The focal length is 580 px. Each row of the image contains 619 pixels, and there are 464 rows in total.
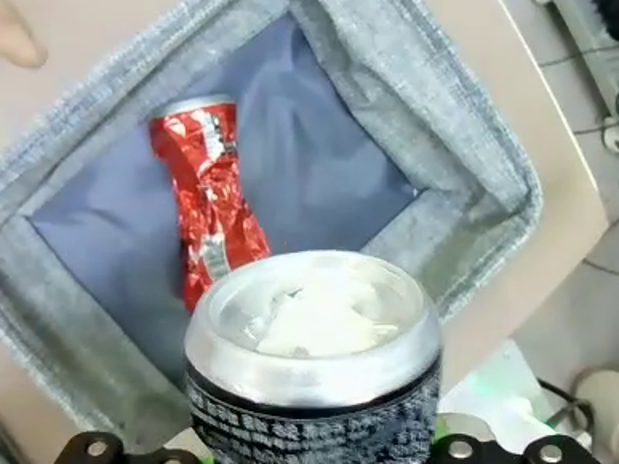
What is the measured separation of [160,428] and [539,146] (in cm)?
35.7

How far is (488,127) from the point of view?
1.073 ft

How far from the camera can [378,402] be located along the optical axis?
97 mm

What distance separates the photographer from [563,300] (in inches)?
65.41

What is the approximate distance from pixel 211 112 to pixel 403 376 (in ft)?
0.767

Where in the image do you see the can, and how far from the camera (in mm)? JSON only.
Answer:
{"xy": [314, 404], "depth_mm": 94}

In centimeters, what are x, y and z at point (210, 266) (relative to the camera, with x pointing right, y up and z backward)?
(-5.5, -1.9, -32.1)

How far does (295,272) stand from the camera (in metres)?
0.120

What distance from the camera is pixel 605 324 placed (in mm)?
1731

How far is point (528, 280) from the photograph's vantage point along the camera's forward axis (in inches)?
17.84

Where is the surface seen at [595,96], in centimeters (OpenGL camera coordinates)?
(88.0, 41.8, -160.6)

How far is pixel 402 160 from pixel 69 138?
0.706 ft

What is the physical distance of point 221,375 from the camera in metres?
0.098

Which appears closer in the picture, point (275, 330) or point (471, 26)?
point (275, 330)

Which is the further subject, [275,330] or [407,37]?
[407,37]

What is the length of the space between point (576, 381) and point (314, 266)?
1867 mm

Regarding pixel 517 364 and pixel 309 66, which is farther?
pixel 517 364

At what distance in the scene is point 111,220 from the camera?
13.23 inches
